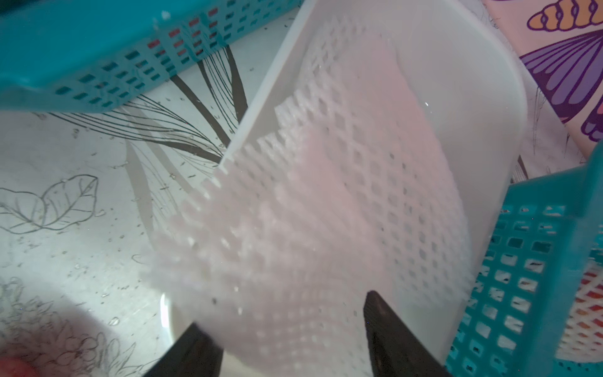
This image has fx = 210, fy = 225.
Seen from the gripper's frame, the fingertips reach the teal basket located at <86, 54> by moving 5.6cm left, 9.2cm up and 0.2cm forward.
